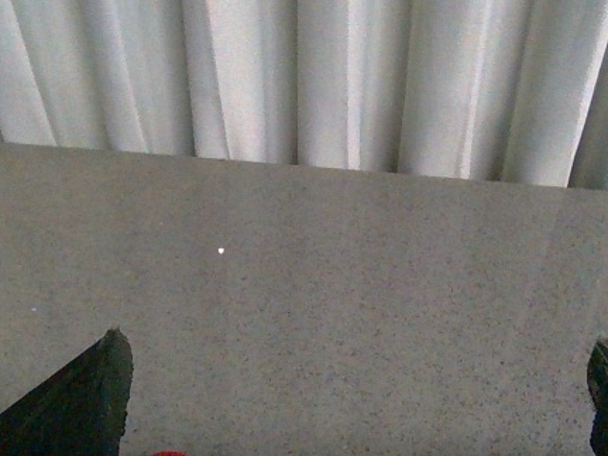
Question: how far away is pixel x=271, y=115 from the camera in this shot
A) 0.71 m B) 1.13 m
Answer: A

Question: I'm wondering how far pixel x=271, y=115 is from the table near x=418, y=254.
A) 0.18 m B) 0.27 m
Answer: B

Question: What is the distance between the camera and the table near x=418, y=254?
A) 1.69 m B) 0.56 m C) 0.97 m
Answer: B

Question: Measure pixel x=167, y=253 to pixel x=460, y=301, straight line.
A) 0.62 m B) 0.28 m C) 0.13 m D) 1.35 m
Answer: B

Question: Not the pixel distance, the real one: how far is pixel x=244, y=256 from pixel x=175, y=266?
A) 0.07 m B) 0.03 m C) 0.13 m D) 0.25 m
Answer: A

